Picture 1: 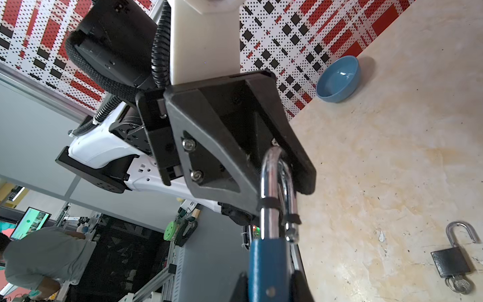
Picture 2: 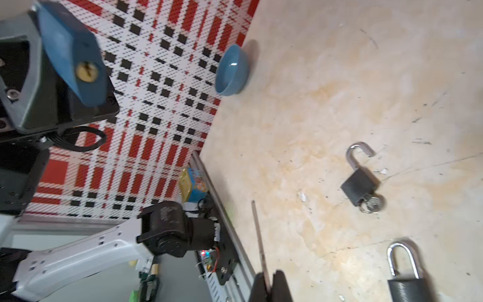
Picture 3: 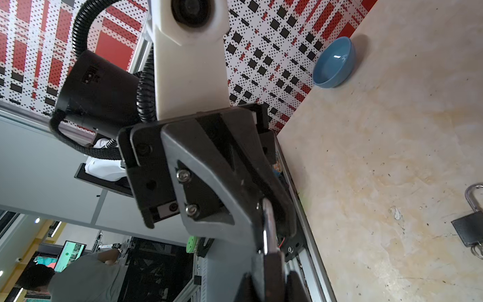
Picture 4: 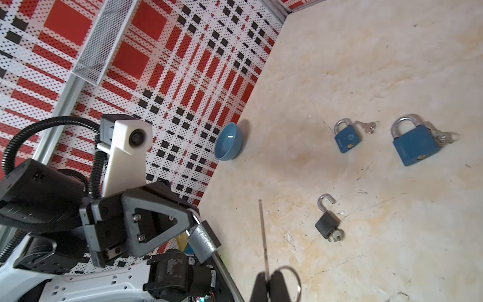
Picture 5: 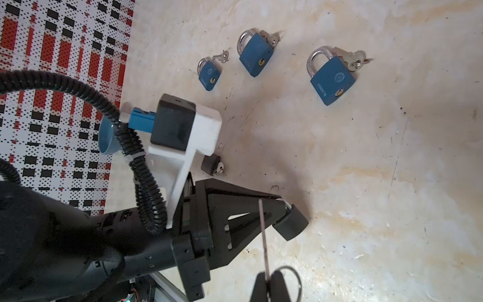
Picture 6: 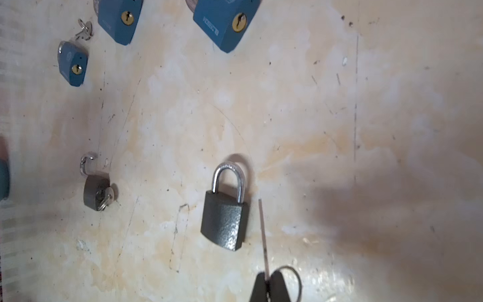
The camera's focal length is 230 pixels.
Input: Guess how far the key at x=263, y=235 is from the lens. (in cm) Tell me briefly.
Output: Its depth is about 13.9 cm.
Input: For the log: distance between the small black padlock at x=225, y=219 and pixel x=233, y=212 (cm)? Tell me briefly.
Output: About 0.7 cm, straight-line.
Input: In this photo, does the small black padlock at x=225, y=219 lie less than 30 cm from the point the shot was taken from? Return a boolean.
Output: True
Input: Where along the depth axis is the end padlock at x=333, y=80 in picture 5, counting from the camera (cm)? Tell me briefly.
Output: 23.2 cm or so.
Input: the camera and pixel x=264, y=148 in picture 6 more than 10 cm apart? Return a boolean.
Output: True
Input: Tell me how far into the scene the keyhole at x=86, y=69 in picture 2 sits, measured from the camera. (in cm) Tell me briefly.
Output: Roughly 12.3 cm.
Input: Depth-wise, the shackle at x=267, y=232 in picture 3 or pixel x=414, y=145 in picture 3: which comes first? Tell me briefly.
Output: The shackle at x=267, y=232 in picture 3 is nearer.
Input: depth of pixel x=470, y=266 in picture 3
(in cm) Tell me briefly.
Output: I'd estimate 21.9 cm.
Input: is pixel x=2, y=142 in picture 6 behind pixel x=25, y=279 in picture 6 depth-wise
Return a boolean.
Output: True
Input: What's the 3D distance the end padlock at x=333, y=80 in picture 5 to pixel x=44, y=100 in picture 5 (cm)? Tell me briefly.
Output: My estimate is 76.0 cm.
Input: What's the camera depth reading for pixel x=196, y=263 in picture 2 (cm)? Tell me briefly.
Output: 55.6 cm from the camera.
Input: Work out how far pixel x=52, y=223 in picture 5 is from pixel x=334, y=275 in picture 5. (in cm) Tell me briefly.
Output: Just about 23.1 cm.
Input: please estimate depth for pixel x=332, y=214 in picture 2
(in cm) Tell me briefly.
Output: 27.4 cm or so.
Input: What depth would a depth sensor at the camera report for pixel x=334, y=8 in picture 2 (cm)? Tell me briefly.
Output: About 34.9 cm from the camera.
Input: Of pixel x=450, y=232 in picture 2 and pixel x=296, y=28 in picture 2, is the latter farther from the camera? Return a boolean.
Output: True
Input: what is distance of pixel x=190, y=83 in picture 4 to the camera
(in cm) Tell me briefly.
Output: Roughly 75.2 cm from the viewpoint.
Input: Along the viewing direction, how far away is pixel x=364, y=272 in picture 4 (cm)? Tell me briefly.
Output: Close to 28.8 cm.
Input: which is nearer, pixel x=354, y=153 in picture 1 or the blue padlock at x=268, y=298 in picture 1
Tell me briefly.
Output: The blue padlock at x=268, y=298 in picture 1 is the nearer one.
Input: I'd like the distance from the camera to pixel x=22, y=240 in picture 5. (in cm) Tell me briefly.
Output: It's 12.0 cm away.
